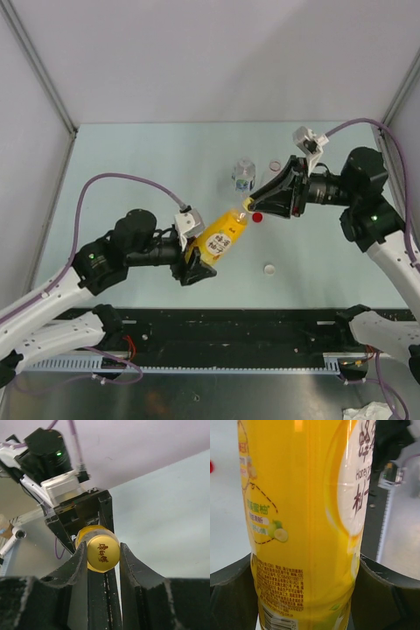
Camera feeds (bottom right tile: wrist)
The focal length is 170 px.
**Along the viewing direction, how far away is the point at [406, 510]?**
The camera is 47.7 cm from the point at [406, 510].

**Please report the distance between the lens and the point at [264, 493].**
About 6.5 cm.

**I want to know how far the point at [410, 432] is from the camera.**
Its depth is about 34.8 cm.

